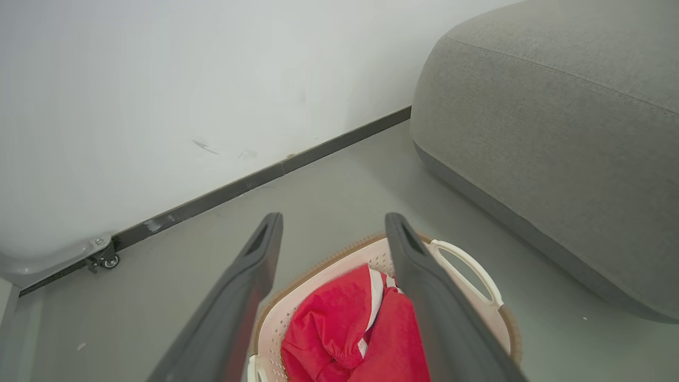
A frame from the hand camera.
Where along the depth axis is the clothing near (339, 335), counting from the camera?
Approximately 37.8 centimeters.
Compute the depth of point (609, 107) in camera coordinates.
I'd estimate 29.9 centimeters.
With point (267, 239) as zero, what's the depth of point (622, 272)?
Something like 25.4 centimeters.
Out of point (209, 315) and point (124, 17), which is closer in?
Point (209, 315) is nearer.
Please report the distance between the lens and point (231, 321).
Roughly 6.3 centimeters from the viewpoint.
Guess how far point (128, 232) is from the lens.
Somewhere near 66.3 centimeters.
